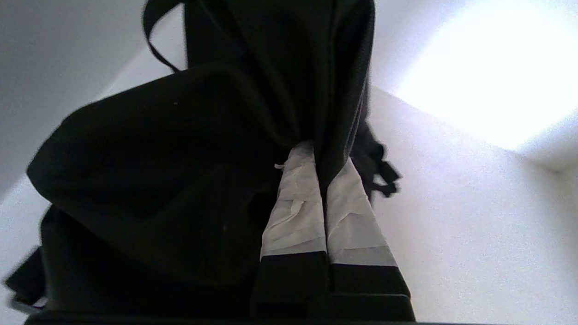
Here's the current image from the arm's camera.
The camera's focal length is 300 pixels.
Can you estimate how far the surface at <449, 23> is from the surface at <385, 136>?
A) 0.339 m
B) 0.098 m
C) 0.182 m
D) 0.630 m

C)

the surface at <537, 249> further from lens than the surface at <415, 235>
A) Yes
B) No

A)

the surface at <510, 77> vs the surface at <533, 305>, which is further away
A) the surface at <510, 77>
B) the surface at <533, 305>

A)

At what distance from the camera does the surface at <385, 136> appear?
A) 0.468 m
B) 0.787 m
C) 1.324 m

A)

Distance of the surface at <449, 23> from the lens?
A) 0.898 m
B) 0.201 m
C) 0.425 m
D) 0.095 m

C)

